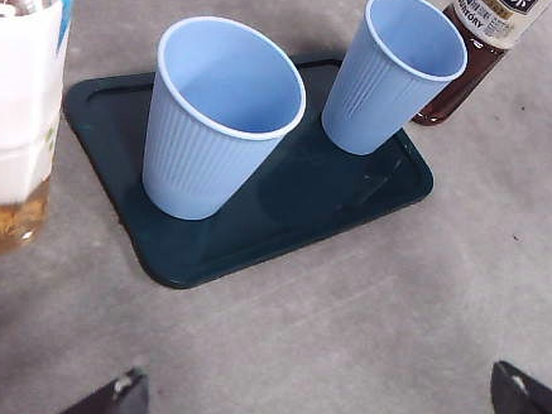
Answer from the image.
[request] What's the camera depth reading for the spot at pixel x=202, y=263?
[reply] ~37.5 cm
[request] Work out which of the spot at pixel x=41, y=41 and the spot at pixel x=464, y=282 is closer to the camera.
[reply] the spot at pixel x=41, y=41
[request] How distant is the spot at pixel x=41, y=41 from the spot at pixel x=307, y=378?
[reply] ~24.6 cm
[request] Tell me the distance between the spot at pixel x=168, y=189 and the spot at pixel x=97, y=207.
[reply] ~5.0 cm
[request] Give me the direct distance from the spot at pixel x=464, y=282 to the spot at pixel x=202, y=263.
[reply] ~22.2 cm
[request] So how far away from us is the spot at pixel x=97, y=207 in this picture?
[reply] ~37.5 cm
